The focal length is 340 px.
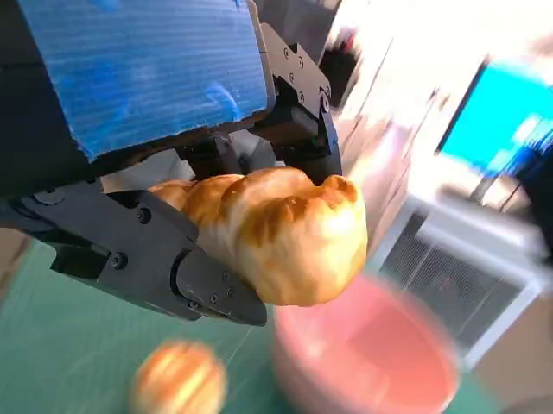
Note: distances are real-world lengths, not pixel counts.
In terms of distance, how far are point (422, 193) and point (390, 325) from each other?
0.779m

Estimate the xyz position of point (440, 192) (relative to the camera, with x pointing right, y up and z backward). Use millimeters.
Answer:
(548, 54, -1122)

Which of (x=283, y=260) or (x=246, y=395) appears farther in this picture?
(x=246, y=395)

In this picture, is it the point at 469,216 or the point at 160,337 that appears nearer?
the point at 160,337

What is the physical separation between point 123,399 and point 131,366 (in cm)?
3.3

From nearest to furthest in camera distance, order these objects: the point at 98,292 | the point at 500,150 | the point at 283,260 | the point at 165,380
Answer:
the point at 283,260, the point at 165,380, the point at 98,292, the point at 500,150

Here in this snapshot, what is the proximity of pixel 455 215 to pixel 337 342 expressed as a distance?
81.3 centimetres

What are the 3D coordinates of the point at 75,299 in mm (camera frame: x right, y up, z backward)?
(-219, -99, -368)

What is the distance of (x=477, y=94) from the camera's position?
36.80 inches

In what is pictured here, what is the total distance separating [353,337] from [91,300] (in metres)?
0.302

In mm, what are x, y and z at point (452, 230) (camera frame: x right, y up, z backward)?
(553, -68, -1053)

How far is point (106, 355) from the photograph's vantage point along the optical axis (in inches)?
12.78

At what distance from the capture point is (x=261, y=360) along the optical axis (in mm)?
386

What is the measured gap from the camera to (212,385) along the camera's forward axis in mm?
291

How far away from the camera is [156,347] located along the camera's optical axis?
35.2 cm

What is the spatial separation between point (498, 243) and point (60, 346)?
111.5 centimetres

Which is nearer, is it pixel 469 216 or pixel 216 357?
pixel 216 357

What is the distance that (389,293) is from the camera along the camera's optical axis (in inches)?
15.85

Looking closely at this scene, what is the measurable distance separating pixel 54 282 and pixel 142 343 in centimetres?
12.7

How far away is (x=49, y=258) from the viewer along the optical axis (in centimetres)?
40.6

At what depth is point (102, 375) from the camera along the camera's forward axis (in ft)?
1.007

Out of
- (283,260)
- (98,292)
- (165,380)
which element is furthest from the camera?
(98,292)

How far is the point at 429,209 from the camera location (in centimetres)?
105.8
